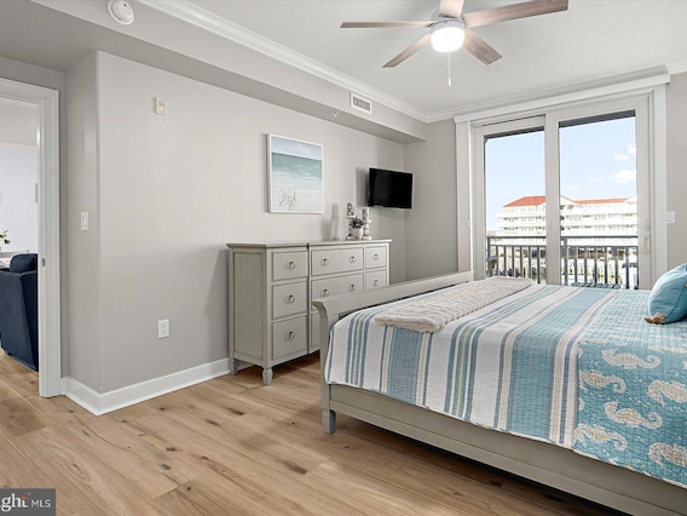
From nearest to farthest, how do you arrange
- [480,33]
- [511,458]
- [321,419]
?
[511,458], [321,419], [480,33]

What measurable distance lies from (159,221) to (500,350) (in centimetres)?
236

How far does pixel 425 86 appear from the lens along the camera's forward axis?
4.09m

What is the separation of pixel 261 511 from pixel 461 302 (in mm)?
1325

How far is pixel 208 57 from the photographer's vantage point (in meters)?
2.81

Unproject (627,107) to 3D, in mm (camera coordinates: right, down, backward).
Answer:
(2668, -1416, -3832)

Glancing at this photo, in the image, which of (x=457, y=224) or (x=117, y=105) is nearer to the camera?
(x=117, y=105)

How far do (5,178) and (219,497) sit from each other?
274 inches

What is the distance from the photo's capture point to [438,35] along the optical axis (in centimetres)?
254

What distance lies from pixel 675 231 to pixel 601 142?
1099 mm

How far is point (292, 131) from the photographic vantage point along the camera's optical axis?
12.6ft

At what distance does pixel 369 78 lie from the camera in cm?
386

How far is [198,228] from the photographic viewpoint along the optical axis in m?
3.16

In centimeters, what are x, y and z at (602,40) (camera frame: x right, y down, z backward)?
(196, -164, -308)

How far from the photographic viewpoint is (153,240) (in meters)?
2.89

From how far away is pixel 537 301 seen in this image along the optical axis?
7.95 feet

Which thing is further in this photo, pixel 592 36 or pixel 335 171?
pixel 335 171

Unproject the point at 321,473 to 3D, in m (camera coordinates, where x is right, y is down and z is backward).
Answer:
(-0.10, 0.97, -1.89)

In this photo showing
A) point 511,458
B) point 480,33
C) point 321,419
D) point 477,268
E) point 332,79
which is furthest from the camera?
point 477,268

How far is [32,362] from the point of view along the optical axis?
3386 mm

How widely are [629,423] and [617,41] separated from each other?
3.03 meters

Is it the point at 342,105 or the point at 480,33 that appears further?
the point at 342,105

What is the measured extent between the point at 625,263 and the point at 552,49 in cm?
238
